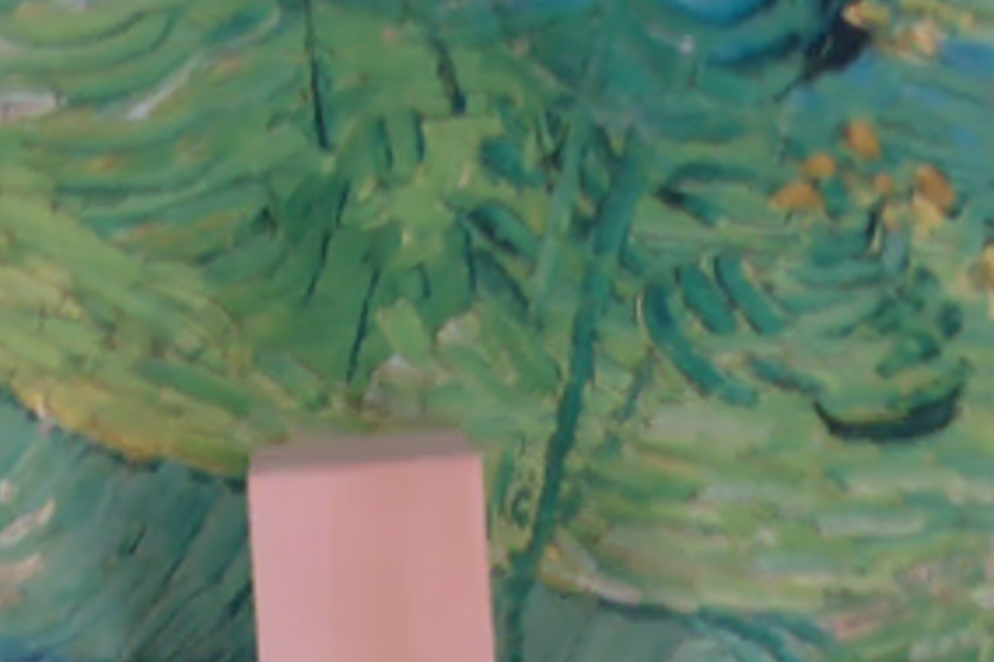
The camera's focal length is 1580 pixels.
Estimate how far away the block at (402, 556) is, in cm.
39.7
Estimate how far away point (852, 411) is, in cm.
46.1
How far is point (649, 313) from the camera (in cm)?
45.6
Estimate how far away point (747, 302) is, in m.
0.458
